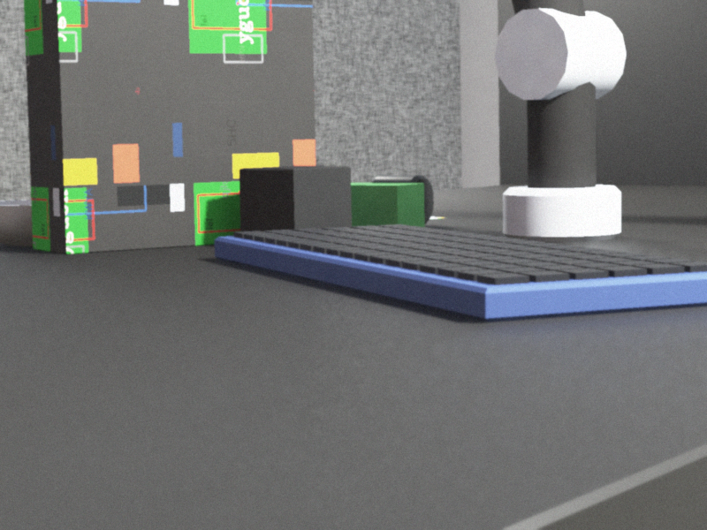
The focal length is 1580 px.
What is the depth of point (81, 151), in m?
1.028
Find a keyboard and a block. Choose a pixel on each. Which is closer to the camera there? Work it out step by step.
Keyboard: at (473, 271), depth ≈ 67.8 cm
Block: at (294, 198), depth ≈ 102.5 cm
Compare the depths: 67.8 < 102.5
Closer to the camera: keyboard
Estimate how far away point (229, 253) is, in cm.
94.0
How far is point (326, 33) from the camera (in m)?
4.822
